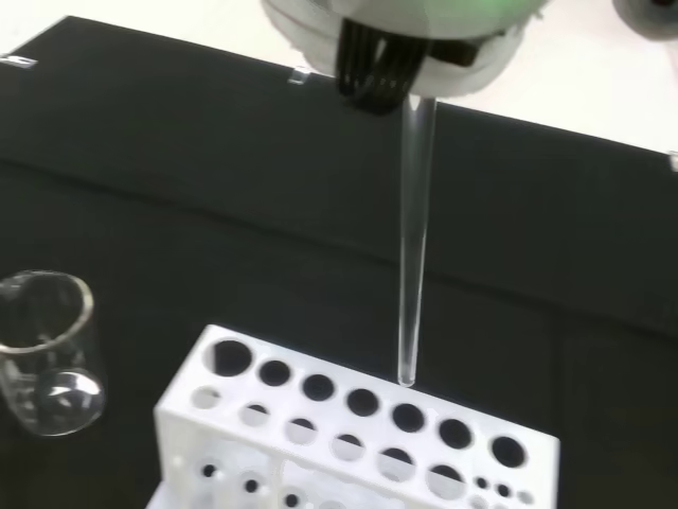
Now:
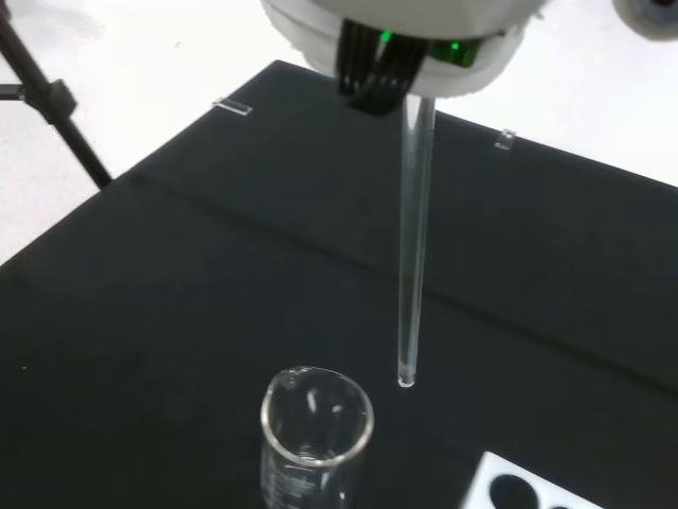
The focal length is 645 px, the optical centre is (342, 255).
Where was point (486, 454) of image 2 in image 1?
[208, 326]
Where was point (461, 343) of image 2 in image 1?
[235, 254]
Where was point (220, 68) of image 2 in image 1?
hidden
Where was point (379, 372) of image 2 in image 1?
[149, 288]
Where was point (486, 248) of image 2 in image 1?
[270, 172]
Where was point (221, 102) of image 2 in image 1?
[4, 58]
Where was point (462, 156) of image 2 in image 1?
[256, 93]
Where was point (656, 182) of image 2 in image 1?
[438, 104]
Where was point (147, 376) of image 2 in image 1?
out of view
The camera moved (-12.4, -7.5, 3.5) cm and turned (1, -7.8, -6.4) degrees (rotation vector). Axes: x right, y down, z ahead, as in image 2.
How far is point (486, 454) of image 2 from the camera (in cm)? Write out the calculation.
Same point in image 1: (208, 326)
Lens distortion: small
Corrected for the turn = (208, 326) rotated by (-1, 7.8, 6.4) degrees = (290, 326)
Shift in x = 290 - 486 = -196 px
Pixels from centre = 290 - 342 = -52 px
Depth = (focal length × move right - pixels from centre × move ahead) / shift = (645 × (-12.4) - (-52) × 3.5) / (-196) = (-7998 - (-182)) / (-196) = -7816 / (-196) = 39.9 cm
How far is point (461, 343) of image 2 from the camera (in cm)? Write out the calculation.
Same point in image 1: (235, 254)
Lens distortion: small
Corrected for the turn = (235, 254) rotated by (-1, 7.8, 6.4) degrees = (324, 258)
Shift in x = 324 - 461 = -137 px
Pixels from centre = 324 - 342 = -18 px
Depth = (focal length × move right - pixels from centre × move ahead) / shift = (645 × (-12.4) - (-18) × 3.5) / (-137) = (-7998 - (-63)) / (-137) = -7935 / (-137) = 57.9 cm
